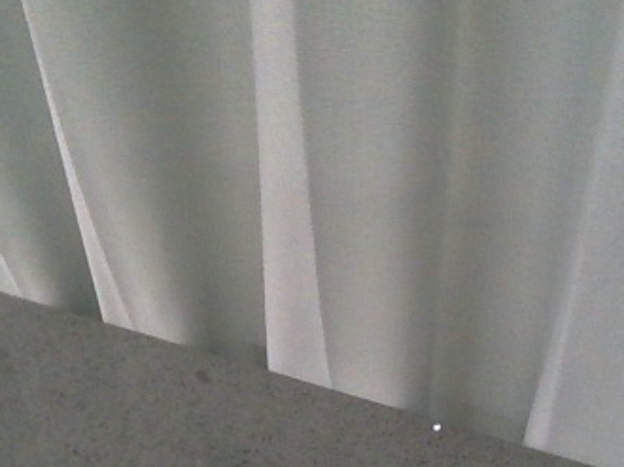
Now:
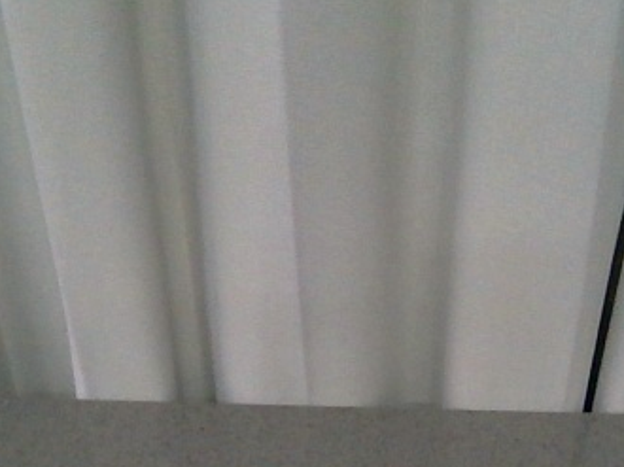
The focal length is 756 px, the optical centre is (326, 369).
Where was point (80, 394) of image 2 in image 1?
[536, 442]
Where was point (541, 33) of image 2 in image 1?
out of view
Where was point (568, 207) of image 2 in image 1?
out of view
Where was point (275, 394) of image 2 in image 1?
out of view
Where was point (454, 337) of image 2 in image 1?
out of view
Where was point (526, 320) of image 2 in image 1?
out of view
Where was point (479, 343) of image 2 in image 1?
out of view
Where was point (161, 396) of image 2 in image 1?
out of view
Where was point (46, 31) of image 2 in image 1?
out of view
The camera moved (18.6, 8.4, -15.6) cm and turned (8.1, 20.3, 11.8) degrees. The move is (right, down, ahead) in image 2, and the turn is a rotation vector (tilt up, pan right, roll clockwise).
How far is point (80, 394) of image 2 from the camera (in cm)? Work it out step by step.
In image 1: (536, 442)
Lens distortion: small
With the camera's turn undone = (536, 442) rotated by (-8.1, -20.3, -11.8) degrees = (287, 531)
Shift in x = 287 − 80 = 207 px
Pixels from centre = 287 − 326 = -39 px
Depth = (focal length × move right − pixels from centre × move ahead) / shift = (756 × 18.6 − (-39) × (-15.6)) / 207 = (14061.6 − 608.4) / 207 = 13453.2 / 207 = 65.0 cm
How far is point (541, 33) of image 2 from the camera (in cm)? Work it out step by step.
In image 1: out of view, so can't triangulate
Depth ≈ 47.6 cm
